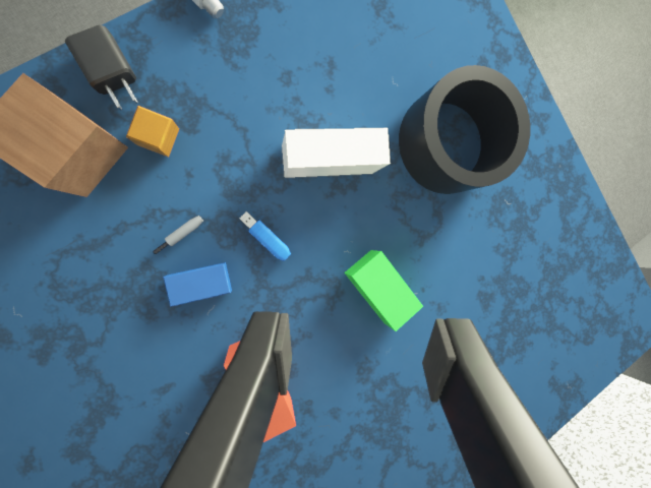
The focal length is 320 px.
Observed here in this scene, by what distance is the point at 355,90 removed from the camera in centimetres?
29.4

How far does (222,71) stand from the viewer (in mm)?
271

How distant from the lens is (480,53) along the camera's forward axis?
1.044 ft

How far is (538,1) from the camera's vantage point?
3.573 ft

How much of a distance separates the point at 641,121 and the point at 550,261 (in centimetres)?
134.0

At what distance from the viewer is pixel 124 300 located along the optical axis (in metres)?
0.260

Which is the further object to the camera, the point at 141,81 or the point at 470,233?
the point at 470,233

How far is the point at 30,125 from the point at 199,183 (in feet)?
0.353

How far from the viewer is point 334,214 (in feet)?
0.960

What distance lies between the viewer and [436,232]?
313 millimetres

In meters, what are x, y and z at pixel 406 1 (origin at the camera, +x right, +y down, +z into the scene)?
(0.076, -0.228, 0.302)

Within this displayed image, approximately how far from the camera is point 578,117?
3.711 ft

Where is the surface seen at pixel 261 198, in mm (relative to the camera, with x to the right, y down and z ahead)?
(-55, -39, 280)

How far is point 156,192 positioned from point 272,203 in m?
0.094

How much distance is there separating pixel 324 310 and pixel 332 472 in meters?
0.151

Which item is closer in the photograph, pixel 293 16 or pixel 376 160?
pixel 376 160

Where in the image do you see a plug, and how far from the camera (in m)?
(265,237), 0.271 m

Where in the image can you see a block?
[335, 151]
